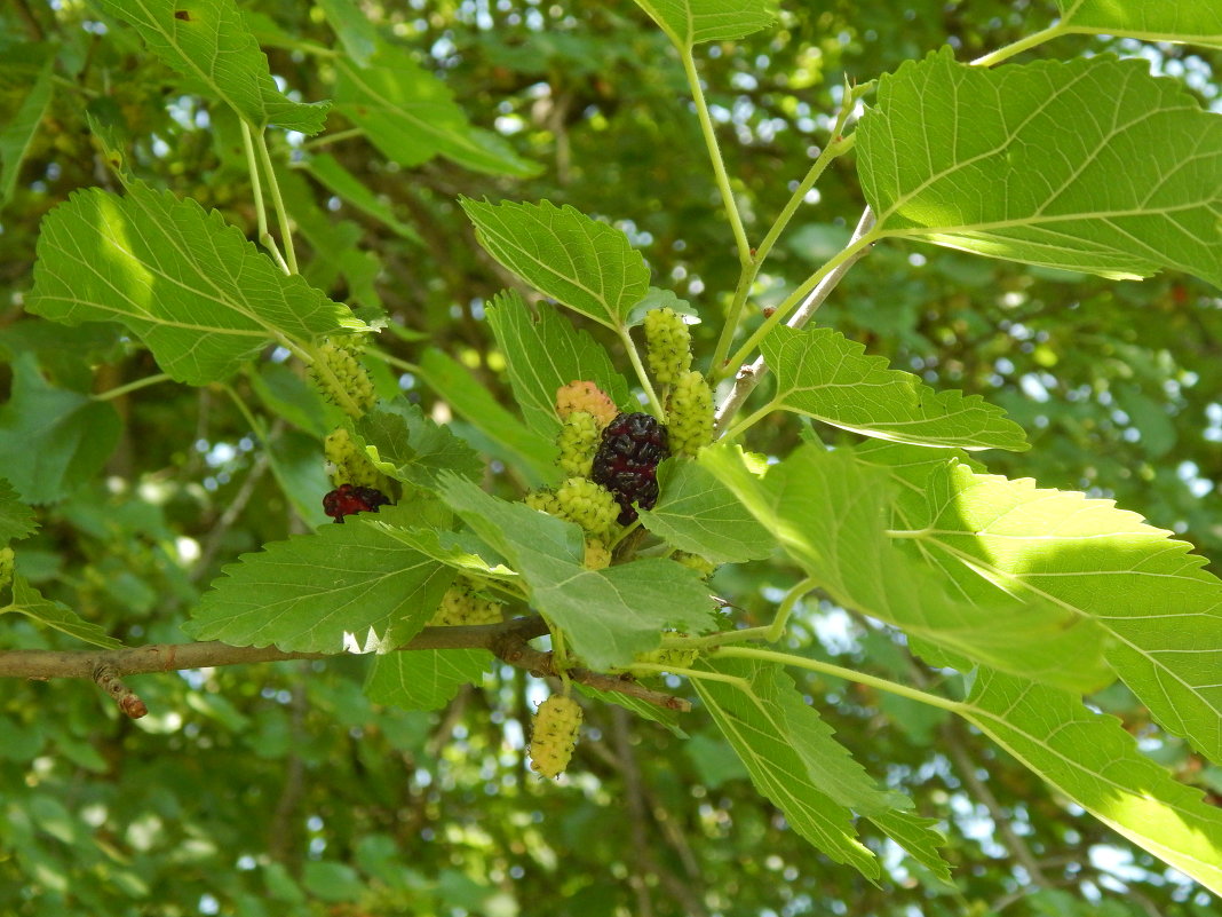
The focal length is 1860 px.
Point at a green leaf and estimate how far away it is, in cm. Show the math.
Pixel: (897, 582)
Edge pixels: (706, 450), (1102, 685)
Apparent size = √((1102 - 706)² + (685 - 450)²) = 460 px
True size ≈ 7.2 cm
Distance from the camera = focal length × true size / apparent size = 1860 × 7.2 / 460 = 29.1 cm
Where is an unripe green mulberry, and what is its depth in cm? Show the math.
Pixel: (689, 413)
Edge pixels: (688, 455), (690, 371)
Apparent size = √((690 - 688)² + (455 - 371)²) = 84 px
True size ≈ 1.6 cm
Distance from the camera = focal length × true size / apparent size = 1860 × 1.6 / 84 = 35.4 cm
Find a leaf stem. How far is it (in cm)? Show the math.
Pixel: (840, 674)
Edge pixels: (720, 647), (962, 705)
Apparent size = √((962 - 720)² + (705 - 647)²) = 249 px
True size ≈ 4.7 cm
Distance from the camera = focal length × true size / apparent size = 1860 × 4.7 / 249 = 35.1 cm
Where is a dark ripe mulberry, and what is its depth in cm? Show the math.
Pixel: (631, 461)
Edge pixels: (624, 524), (636, 413)
Apparent size = √((636 - 624)² + (524 - 413)²) = 112 px
True size ≈ 2.2 cm
Distance from the camera = focal length × true size / apparent size = 1860 × 2.2 / 112 = 36.5 cm
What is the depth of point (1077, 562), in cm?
35.7
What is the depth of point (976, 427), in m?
0.354
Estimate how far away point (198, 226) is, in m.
0.361
